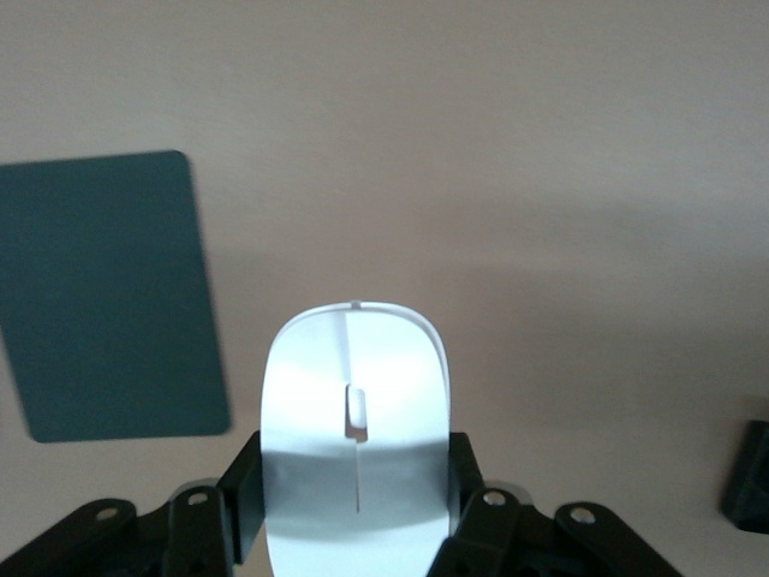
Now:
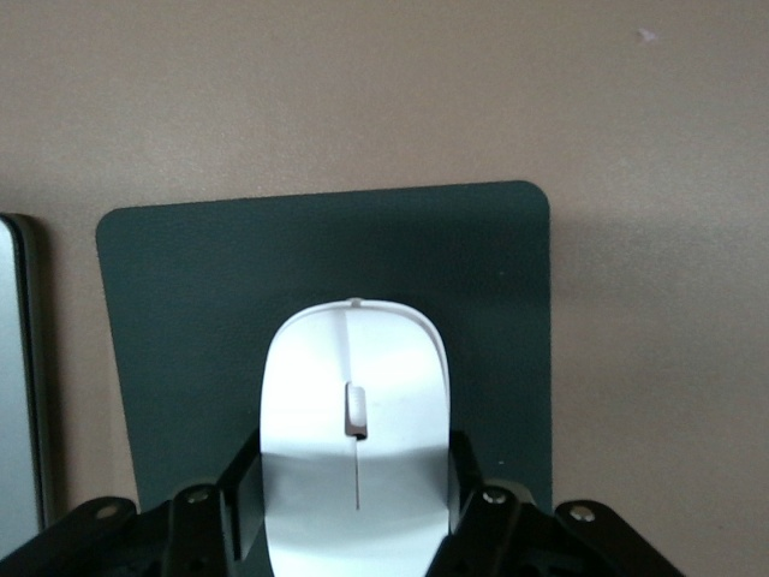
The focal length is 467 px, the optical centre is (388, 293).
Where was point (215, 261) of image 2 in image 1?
[19, 196]
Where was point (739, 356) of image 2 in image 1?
[308, 246]
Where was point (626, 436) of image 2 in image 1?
[252, 293]
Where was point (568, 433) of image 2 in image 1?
[220, 291]
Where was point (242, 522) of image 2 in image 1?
on the gripper
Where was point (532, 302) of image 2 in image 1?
[188, 217]
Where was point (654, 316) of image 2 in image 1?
[256, 224]
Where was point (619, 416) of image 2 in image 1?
[246, 281]
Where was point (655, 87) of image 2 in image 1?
[237, 96]
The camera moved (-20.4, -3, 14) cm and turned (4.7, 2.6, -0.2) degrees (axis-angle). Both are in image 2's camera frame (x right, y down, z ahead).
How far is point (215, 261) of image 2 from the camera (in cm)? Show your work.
Match in image 1: (19, 196)
Lens distortion: small
Corrected for the turn = (19, 196) rotated by (-4.7, -2.6, 0.2) degrees = (-11, 231)
Shift in x = -11 - 215 = -226 px
Pixels from centre = -11 - 388 = -399 px
Depth = (focal length · move right - pixels from centre · move ahead) / shift = (467 · (-20.4) - (-399) · 14) / (-226) = (-9526.8 - (-5586)) / (-226) = -3940.8 / (-226) = 17.4 cm
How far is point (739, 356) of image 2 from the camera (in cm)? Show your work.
Match in image 1: (308, 246)
Lens distortion: small
Corrected for the turn = (308, 246) rotated by (-4.7, -2.6, 0.2) degrees = (287, 284)
Shift in x = 287 - 739 = -452 px
Pixels from centre = 287 - 388 = -101 px
Depth = (focal length · move right - pixels from centre · move ahead) / shift = (467 · (-20.4) - (-101) · 14) / (-452) = (-9526.8 - (-1414)) / (-452) = -8112.8 / (-452) = 17.9 cm
